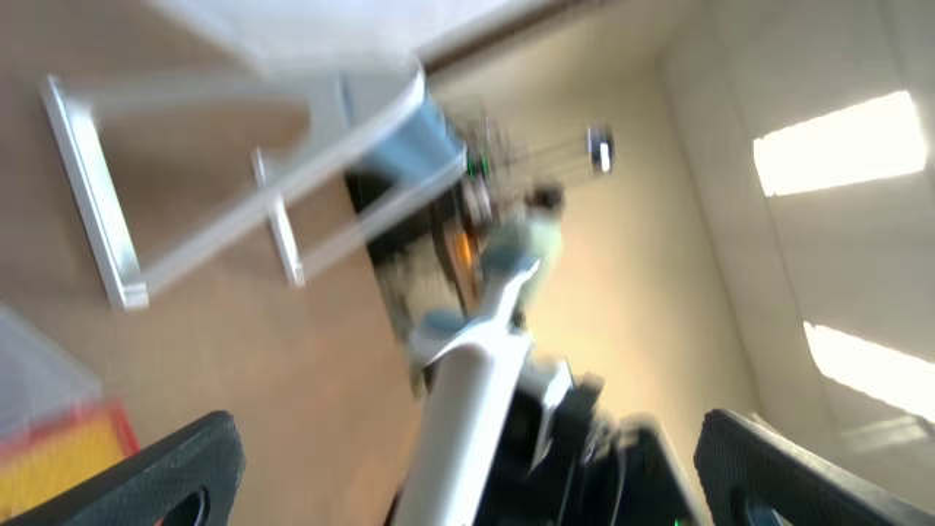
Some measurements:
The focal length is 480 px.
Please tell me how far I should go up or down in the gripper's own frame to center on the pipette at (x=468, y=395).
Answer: 3.0 cm down
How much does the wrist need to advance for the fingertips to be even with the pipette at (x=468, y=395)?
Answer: 4.6 cm
